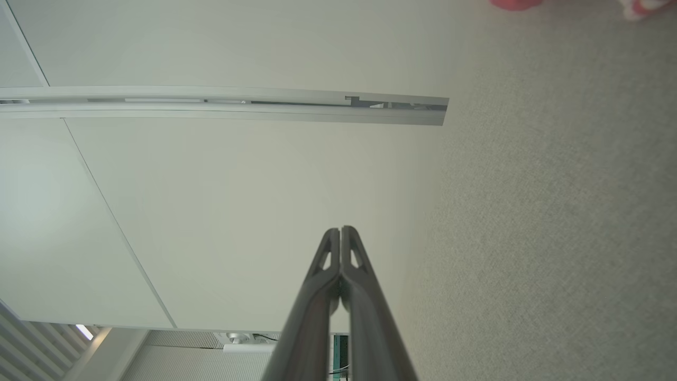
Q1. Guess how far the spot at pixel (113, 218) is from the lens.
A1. Looks like 86.2 centimeters.

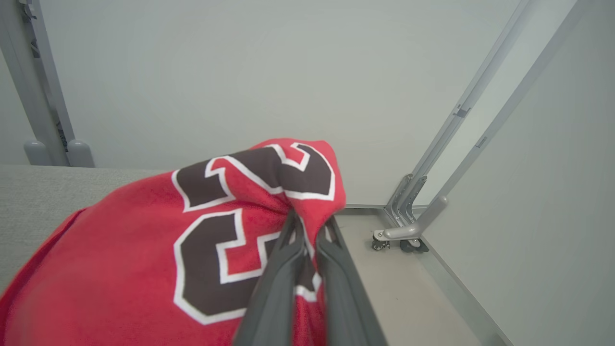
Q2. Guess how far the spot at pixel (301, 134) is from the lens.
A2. Looks like 63.7 centimeters.

